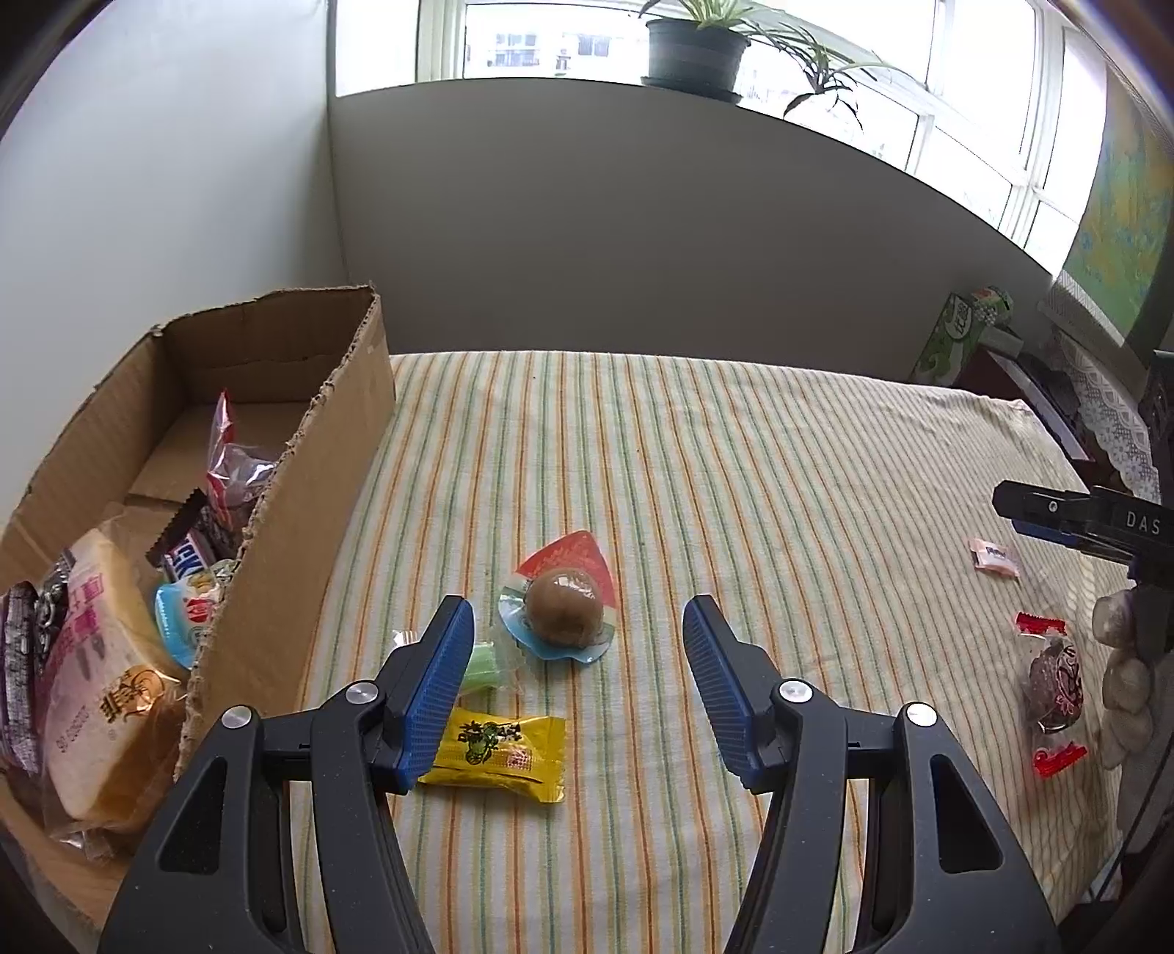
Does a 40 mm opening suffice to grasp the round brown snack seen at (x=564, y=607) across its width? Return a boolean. True
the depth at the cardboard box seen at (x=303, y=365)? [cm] 19.8 cm.
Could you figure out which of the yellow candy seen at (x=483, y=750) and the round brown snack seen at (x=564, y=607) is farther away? The round brown snack.
